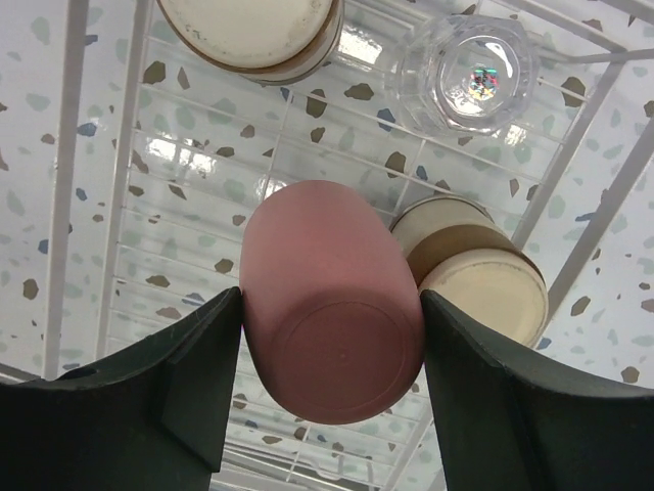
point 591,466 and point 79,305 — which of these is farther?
point 79,305

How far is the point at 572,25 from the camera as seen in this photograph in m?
0.217

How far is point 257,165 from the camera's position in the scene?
11.51 inches

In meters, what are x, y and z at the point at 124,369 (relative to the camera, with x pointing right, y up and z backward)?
(-0.040, -0.023, -0.076)

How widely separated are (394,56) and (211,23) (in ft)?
0.515

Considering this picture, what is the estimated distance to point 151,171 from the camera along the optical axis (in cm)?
29.4

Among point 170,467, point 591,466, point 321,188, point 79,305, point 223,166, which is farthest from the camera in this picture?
point 79,305

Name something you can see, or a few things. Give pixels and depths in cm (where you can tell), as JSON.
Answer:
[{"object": "coral-red cup", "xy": [327, 308], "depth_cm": 11.3}, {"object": "tiny clear cup", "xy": [469, 72]}, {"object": "dish rack", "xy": [121, 153], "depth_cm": 28.8}]

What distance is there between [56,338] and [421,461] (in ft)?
1.151

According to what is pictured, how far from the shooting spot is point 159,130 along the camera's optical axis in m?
0.282

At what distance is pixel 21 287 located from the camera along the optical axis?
0.331 meters

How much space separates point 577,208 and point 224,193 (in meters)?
0.270

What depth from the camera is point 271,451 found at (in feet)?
1.323

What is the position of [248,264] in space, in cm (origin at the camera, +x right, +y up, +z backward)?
(-3.1, -0.5, -14.6)

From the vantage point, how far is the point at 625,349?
358 mm

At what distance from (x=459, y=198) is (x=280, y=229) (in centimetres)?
17.2

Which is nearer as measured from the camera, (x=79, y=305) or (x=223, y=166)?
(x=223, y=166)

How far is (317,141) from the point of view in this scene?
0.286 metres
